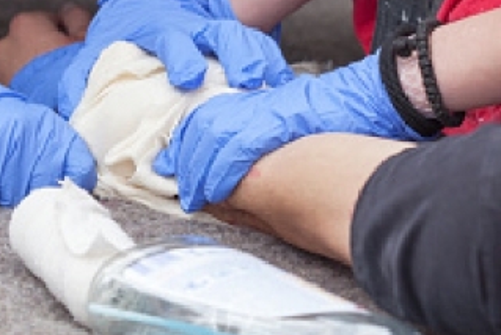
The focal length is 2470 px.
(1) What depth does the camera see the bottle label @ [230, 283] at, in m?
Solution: Around 1.391 m
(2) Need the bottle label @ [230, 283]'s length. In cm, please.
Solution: Around 13.4 cm
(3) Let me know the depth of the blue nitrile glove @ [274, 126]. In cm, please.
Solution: Around 159.6 cm
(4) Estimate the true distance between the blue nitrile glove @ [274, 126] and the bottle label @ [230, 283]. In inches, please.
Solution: Around 8.8 in
